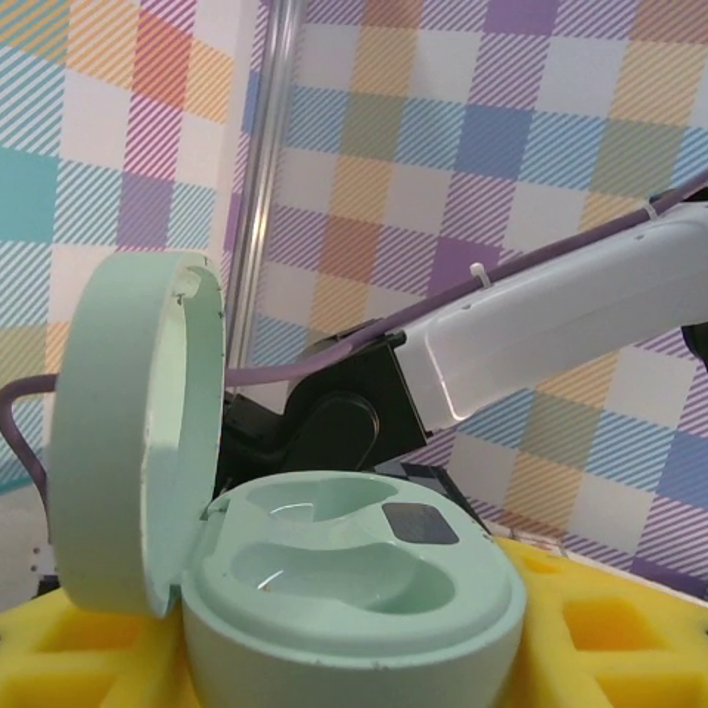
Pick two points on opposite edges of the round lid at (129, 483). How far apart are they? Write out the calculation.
Actual size ≈ 3.8 cm
Opposite edges: (117, 611), (153, 254)
Size in pixels = sqrt((153 - 117)^2 + (611 - 254)^2) = 359 px
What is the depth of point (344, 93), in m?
0.835
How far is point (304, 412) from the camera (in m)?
0.280
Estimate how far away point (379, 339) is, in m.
0.293
